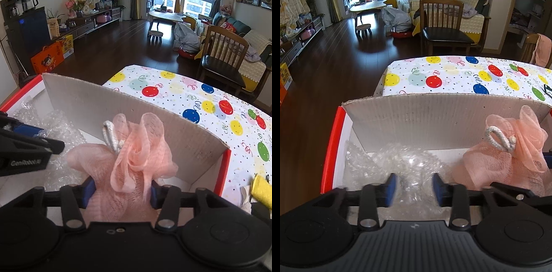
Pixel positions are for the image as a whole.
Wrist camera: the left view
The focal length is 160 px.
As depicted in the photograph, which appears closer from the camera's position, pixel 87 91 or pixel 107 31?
pixel 87 91

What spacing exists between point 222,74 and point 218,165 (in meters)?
1.271

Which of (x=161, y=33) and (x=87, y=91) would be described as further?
(x=161, y=33)

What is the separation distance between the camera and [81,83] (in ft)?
0.624

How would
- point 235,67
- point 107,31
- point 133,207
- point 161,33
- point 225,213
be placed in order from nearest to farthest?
point 225,213, point 133,207, point 235,67, point 161,33, point 107,31

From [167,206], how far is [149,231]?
25 millimetres

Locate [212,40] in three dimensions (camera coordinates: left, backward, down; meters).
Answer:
(-0.770, -1.181, -0.931)

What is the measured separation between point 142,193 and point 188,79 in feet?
1.213

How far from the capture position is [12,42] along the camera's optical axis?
118.2cm

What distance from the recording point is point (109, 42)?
2.253 meters

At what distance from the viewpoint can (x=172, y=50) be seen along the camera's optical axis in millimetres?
2187

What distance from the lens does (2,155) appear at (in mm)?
71

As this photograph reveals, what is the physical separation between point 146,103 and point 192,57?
218.5cm

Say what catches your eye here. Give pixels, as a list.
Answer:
- covered sofa [252,70]

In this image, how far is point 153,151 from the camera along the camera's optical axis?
0.128m

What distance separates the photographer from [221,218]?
0.060m

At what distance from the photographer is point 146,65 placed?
1807mm

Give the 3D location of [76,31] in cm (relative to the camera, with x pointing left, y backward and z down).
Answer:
(90.0, -195.8, -170.5)
